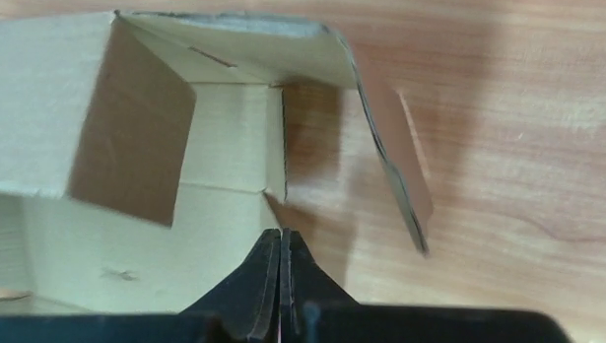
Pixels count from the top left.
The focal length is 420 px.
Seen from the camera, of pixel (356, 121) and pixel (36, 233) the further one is pixel (36, 233).
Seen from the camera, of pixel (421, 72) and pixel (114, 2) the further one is pixel (114, 2).
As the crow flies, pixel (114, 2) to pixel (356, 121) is 13.5 cm.
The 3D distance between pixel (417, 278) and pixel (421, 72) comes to 8.5 cm.
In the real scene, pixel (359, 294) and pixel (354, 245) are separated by 2.3 cm, point to point.
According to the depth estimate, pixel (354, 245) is 18.9 cm from the camera.
